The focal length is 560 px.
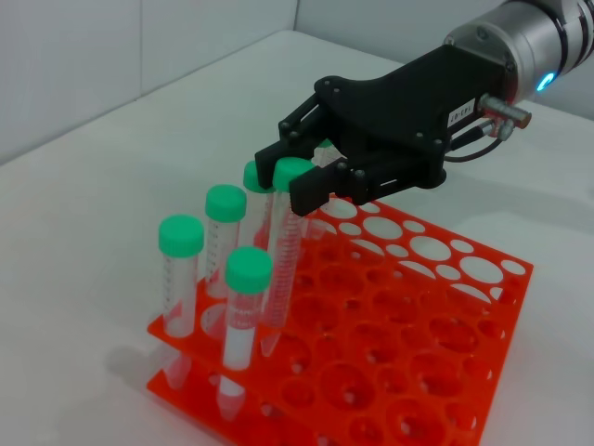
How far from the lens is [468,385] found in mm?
295

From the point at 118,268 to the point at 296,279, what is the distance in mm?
133

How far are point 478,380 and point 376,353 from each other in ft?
0.18

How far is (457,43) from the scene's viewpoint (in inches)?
12.73

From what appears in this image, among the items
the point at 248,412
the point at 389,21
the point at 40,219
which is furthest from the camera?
the point at 389,21

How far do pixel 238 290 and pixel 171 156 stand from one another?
1.062 feet

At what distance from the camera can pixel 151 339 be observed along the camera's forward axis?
0.35m

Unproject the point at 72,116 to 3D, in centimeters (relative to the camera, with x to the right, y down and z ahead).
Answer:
(-21.0, -10.5, 54.9)

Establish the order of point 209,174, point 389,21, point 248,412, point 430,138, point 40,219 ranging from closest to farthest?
point 430,138, point 248,412, point 40,219, point 209,174, point 389,21

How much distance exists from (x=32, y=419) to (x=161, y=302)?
10.8cm

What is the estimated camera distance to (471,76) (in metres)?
0.30

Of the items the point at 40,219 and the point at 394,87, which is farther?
the point at 40,219

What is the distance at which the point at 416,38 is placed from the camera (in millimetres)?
884

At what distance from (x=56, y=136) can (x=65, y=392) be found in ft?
0.98

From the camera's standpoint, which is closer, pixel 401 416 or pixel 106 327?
pixel 401 416

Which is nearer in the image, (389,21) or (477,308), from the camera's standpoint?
(477,308)

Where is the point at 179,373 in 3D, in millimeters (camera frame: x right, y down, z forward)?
(-60, 79, 306)

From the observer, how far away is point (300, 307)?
12.76 inches

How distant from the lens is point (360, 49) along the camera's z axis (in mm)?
929

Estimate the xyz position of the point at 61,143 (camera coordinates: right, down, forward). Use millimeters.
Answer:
(-208, -74, 518)

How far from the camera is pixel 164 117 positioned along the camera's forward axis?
23.57 inches

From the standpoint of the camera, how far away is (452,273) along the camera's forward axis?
15.60 inches

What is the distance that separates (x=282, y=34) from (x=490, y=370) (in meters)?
0.71
